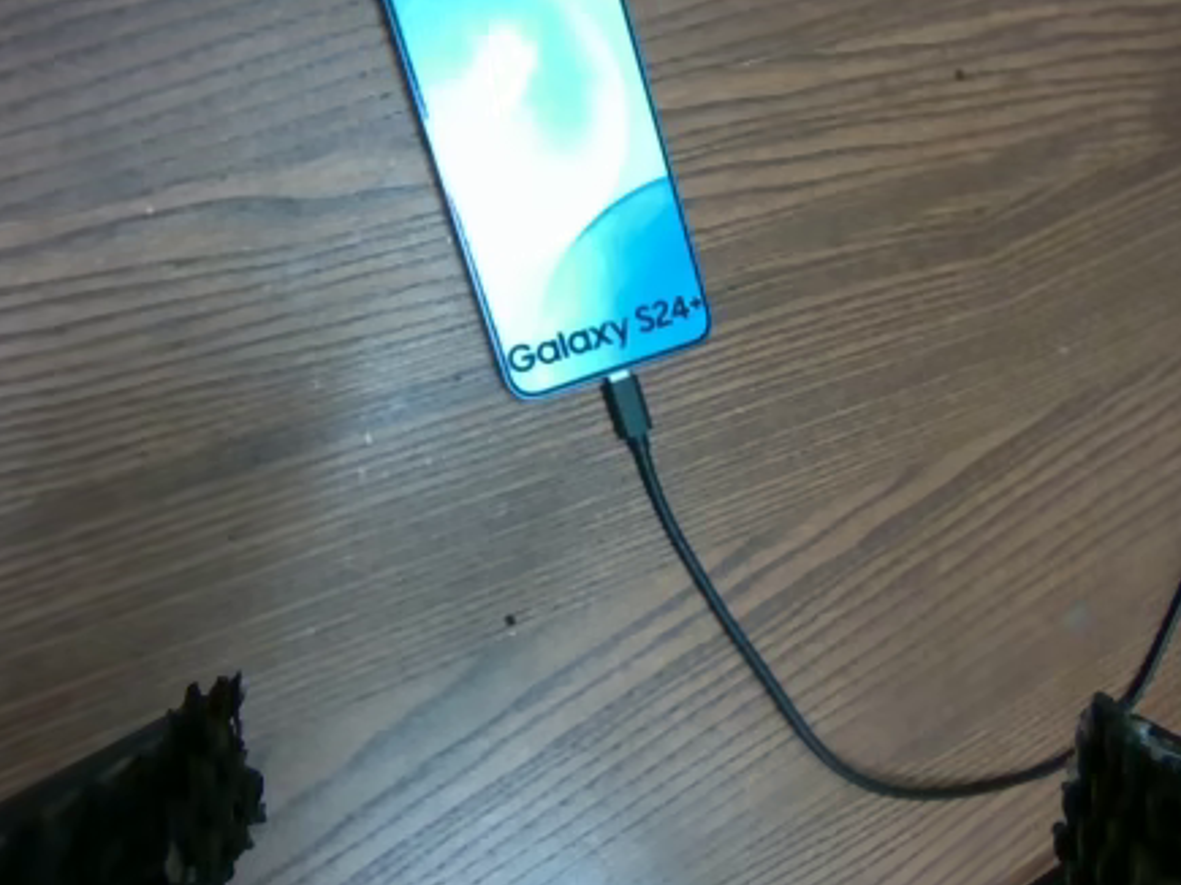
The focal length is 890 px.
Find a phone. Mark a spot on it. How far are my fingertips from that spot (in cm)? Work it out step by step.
Where the fingertips would meet: at (655, 751), depth ≈ 9.5 cm
Phone: at (509, 14), depth ≈ 27.2 cm
Ahead = object depth − fingertip depth = 27.2 − 9.5 = 17.7 cm
Right of the fingertips ≈ -4.7 cm
Down from the fingertips ≈ -16.5 cm
Straight-line distance = √(ahead² + right² + down²) = √(17.7² + (-4.7)² + (-16.5)²) = 24.7 cm
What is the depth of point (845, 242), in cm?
33.4
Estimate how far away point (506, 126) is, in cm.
27.6
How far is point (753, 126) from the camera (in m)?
0.315
